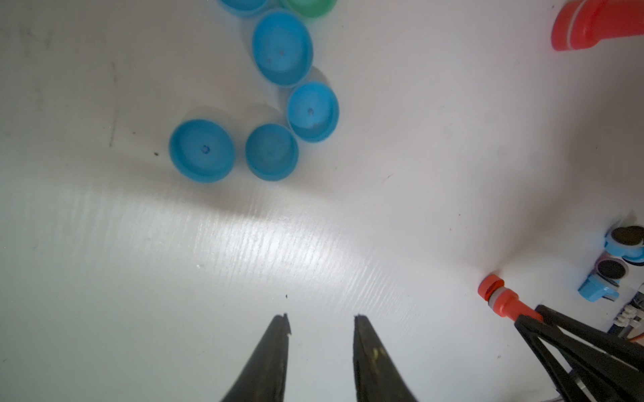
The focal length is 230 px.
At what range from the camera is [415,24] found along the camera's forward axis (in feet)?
0.376

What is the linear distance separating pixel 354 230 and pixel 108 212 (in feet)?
0.421

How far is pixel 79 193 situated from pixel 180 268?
5.3 cm

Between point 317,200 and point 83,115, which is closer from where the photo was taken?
point 83,115

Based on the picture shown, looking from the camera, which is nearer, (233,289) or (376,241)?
(233,289)

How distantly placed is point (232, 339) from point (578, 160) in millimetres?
324

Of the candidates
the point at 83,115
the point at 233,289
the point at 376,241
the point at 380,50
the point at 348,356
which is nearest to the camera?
the point at 83,115

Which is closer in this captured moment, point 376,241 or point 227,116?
point 227,116

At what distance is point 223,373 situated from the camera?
0.158 meters

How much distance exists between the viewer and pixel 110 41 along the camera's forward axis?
8.2 cm

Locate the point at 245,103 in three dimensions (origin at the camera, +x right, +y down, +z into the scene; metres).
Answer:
(-0.034, -0.041, 0.103)

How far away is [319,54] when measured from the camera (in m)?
0.106

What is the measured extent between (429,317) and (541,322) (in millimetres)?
95

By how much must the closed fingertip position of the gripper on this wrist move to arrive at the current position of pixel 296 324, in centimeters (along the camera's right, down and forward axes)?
(-1.8, 3.5, 6.8)

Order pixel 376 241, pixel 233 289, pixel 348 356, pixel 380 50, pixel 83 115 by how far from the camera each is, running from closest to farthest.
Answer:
pixel 83 115, pixel 380 50, pixel 233 289, pixel 376 241, pixel 348 356

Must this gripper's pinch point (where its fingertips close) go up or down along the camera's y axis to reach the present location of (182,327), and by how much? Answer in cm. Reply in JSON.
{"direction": "down", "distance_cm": 2.2}

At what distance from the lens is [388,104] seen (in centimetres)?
12.6

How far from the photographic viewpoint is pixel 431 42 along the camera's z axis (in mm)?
121

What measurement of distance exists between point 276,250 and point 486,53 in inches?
6.59

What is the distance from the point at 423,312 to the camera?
0.212 meters

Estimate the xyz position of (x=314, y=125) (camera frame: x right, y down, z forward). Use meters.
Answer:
(-0.003, -0.035, 0.115)

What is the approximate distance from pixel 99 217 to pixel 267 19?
0.358 ft

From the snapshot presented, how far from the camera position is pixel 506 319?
279 mm

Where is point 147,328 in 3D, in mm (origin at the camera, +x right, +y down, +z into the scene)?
(-98, 69, 127)

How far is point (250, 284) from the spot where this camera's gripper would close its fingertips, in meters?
0.062

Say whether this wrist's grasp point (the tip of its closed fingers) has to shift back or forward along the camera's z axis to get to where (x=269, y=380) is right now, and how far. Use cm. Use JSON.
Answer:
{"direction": "back", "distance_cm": 3.0}

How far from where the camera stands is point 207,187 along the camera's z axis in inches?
4.38
